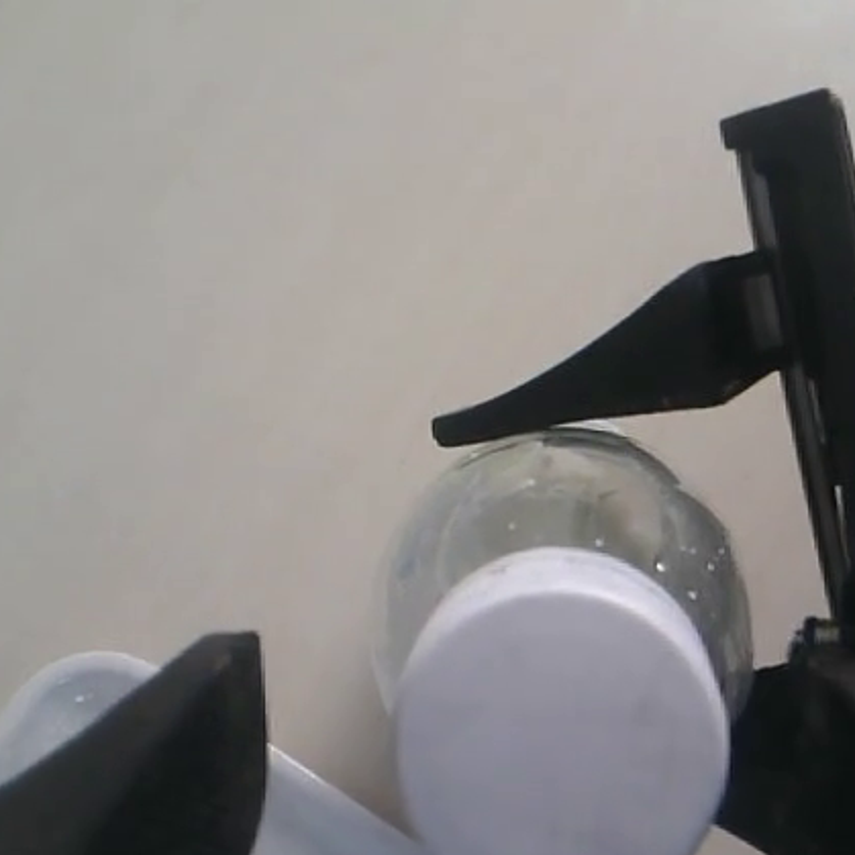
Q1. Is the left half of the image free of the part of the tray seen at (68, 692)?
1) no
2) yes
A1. 1

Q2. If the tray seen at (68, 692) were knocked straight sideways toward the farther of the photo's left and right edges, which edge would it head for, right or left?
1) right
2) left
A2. 1

